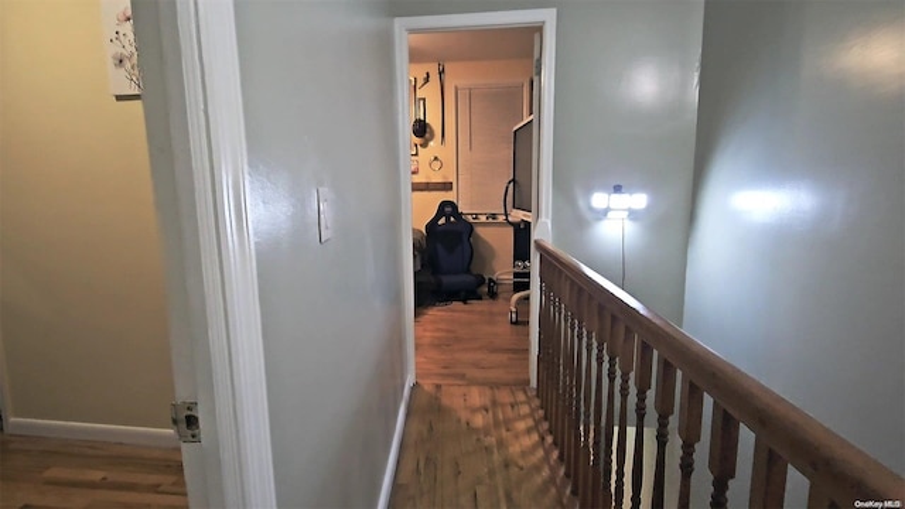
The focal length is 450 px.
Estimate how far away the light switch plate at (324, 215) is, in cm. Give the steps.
Endpoints: (322, 187), (325, 242)
Actual size: about 13.1 cm
Apparent size = sqrt((325 - 322)^2 + (242 - 187)^2) = 55 px
Depth = focal length * actual size / apparent size = 450 * 13.1 / 55 = 107.2 cm
